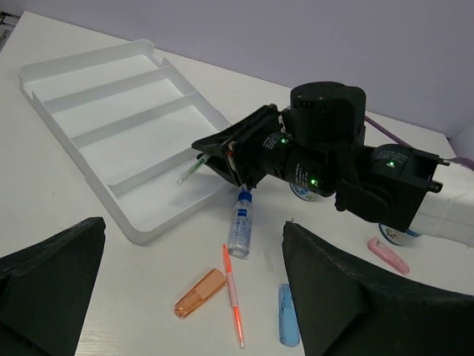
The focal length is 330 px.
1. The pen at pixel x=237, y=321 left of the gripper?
No.
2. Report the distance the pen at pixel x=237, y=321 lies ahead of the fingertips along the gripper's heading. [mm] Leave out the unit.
64
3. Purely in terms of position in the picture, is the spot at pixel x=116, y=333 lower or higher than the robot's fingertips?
Lower.
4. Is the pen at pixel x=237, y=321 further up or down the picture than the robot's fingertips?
Down.
